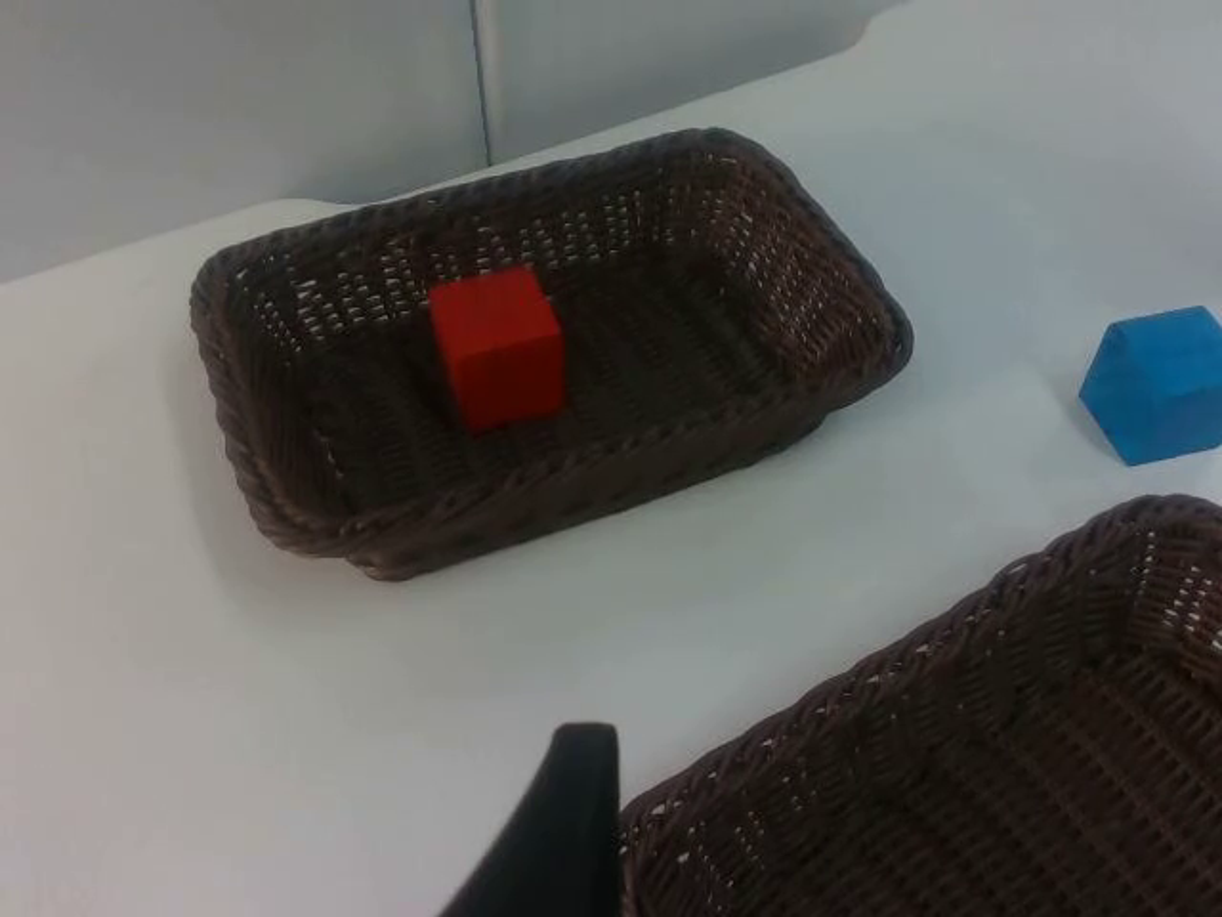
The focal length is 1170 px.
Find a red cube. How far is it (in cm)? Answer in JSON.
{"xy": [499, 348], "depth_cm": 50.7}
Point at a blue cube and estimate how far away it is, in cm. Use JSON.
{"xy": [1159, 383], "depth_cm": 52.4}
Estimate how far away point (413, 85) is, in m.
0.670
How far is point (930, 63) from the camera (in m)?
0.769
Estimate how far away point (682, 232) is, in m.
0.618
